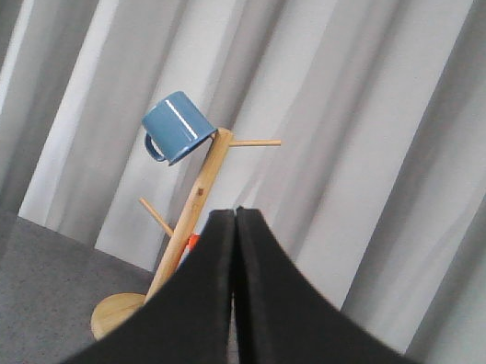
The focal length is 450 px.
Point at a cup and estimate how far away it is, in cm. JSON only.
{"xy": [176, 125], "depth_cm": 52.5}
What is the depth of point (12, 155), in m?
0.759
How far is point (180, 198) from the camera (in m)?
0.723
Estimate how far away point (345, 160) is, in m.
0.703
